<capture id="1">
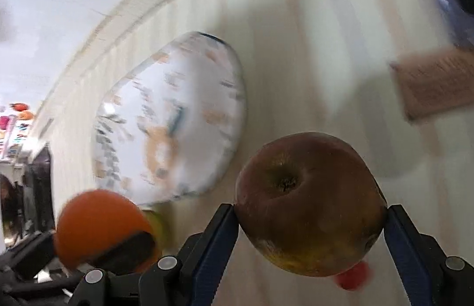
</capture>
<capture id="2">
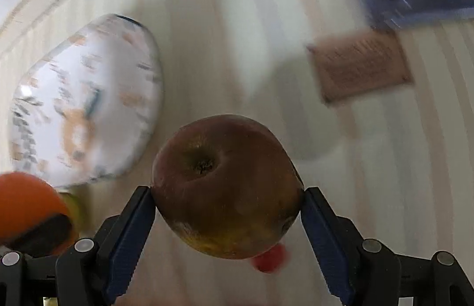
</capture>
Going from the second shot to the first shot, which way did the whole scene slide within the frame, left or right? Right.
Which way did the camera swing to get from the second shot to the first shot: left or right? Left.
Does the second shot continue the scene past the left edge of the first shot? No.
